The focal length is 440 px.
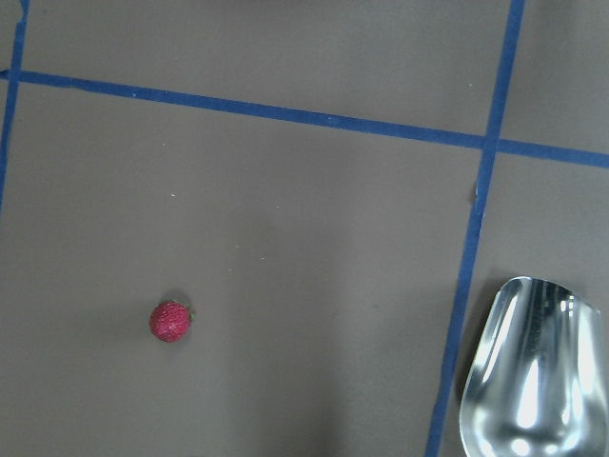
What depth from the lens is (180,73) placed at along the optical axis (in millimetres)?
359

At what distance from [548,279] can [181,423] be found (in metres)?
0.32

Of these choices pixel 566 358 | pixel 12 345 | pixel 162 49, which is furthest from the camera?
pixel 12 345

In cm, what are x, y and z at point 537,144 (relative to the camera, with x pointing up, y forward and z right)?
(6.1, 32.5, 17.1)

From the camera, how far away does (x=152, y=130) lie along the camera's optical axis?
36.4 centimetres

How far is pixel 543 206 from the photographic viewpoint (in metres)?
0.33

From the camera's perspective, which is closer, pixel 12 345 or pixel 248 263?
pixel 248 263

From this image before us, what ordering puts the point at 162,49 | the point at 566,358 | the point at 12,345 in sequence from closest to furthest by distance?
the point at 566,358 < the point at 162,49 < the point at 12,345

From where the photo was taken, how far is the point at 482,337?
1.069 ft

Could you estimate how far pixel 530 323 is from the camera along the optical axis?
31.9cm

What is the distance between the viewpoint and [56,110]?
0.38 metres

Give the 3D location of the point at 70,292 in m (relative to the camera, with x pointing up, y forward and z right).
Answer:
(-0.057, 0.379, -0.202)

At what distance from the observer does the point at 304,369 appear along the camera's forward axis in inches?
13.95

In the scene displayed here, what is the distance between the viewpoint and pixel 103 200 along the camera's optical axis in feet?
1.22

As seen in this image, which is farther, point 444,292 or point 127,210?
point 127,210

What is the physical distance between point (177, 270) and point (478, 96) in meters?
0.27

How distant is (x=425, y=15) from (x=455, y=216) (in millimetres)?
154

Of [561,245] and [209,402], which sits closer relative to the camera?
[561,245]

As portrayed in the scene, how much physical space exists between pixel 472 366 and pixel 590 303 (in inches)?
3.88

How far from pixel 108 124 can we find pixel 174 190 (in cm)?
8.1

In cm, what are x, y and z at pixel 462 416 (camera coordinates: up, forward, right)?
(-13.9, 32.3, 11.6)

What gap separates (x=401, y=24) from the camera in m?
0.34

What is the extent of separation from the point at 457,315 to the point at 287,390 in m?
0.15
